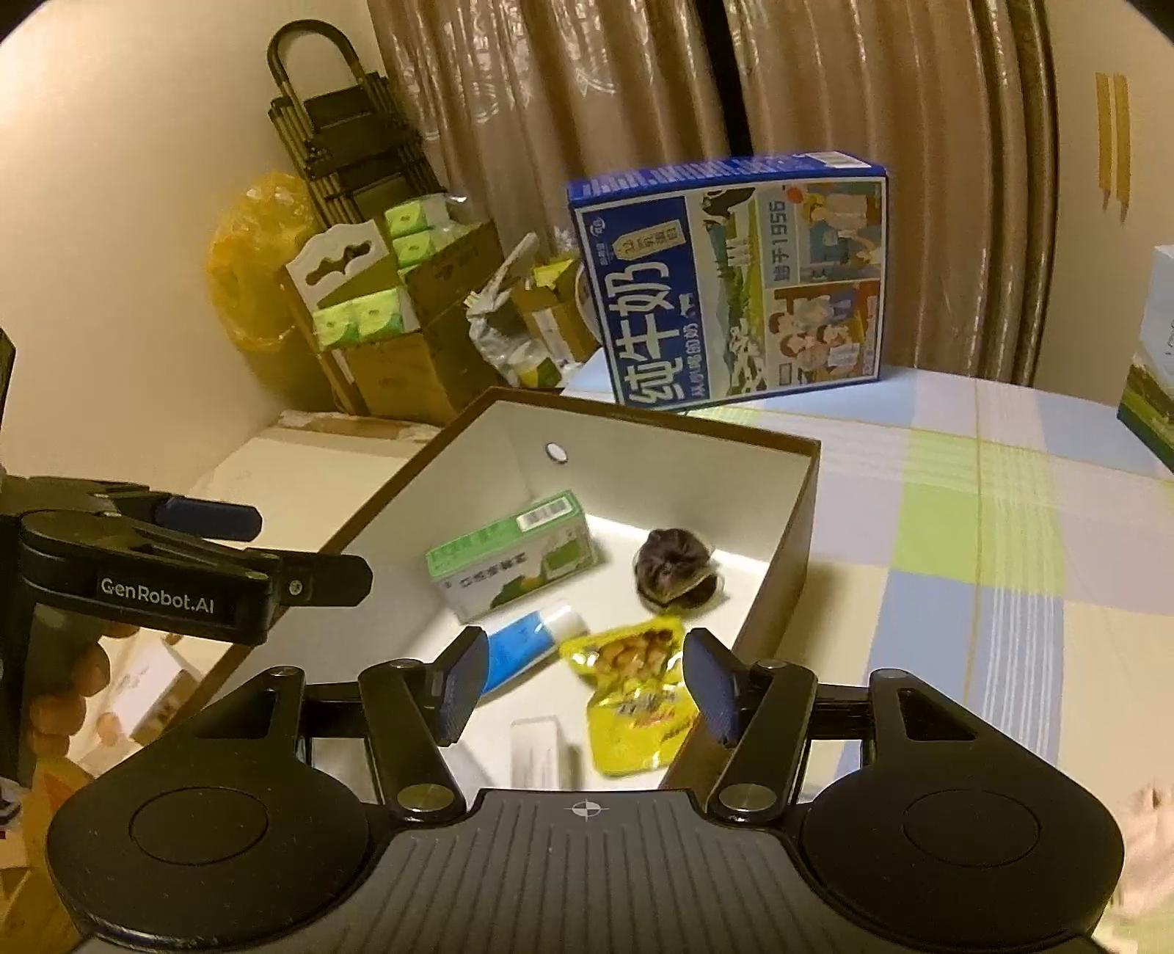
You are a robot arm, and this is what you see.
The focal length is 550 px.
Operator: Which side is the large blue milk carton box at <734, 279> on compared to the green carton at <511, 555> in the image, right or left?
Robot: right
Operator: where is the large blue milk carton box at <734, 279> relative to the yellow snack packet at <632, 690> in camera left/right, up/down, forward/back terms? Use centimetres. Round it.
Robot: right by 10 / up by 30 / forward by 12
Operator: How must the large blue milk carton box at <734, 279> translate in the camera frame (left/right, up/down, forward/back) to arrive where the dark wrapped ball at <676, 569> is? Use centimetres. Round it.
Robot: left by 7 / down by 23 / back by 8
Operator: To get to the green carton at <511, 555>, does the large blue milk carton box at <734, 279> need to travel up or down in the frame?
Robot: down
